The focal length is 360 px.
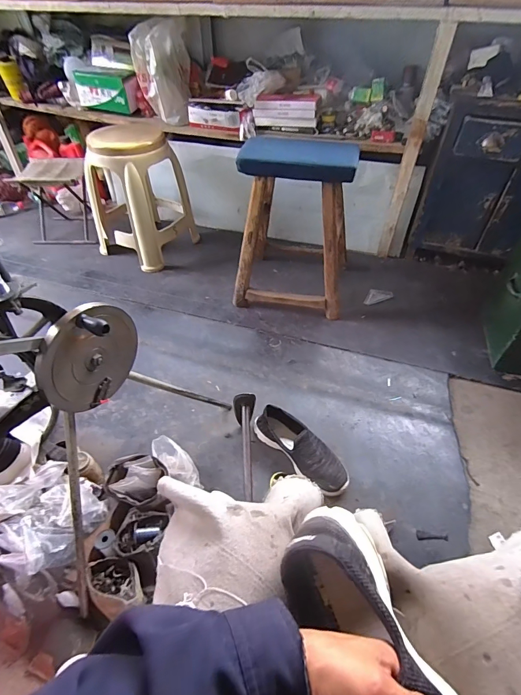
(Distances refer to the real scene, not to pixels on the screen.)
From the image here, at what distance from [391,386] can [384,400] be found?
57mm

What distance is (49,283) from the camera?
4.053 ft

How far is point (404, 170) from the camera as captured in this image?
1185mm

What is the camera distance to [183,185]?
1288mm

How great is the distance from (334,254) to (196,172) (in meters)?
0.705

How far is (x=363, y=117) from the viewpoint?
3.892 feet

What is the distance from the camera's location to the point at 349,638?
0.282 metres

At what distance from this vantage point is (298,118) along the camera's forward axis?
1.210 meters

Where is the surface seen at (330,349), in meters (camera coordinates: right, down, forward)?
(0.218, 0.006, 1.119)

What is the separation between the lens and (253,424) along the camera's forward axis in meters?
0.907

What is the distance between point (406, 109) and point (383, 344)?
2.672ft

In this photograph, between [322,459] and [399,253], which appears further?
[399,253]

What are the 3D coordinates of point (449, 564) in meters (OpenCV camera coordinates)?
(0.201, 0.230, 0.382)

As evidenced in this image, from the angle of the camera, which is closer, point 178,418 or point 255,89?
point 178,418

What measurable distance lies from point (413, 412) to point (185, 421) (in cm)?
61.0

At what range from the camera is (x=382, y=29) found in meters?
1.154

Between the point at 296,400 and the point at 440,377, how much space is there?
1.442 ft

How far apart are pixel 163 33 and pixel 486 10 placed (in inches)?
34.89

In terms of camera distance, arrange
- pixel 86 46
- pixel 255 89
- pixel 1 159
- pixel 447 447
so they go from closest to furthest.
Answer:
pixel 447 447
pixel 255 89
pixel 86 46
pixel 1 159

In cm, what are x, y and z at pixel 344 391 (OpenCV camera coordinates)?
(23.7, 12.5, 101.5)

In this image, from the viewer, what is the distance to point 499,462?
86.7 cm

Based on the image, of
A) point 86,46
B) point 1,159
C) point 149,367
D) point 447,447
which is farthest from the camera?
point 1,159

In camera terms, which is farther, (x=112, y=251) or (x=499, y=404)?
(x=112, y=251)
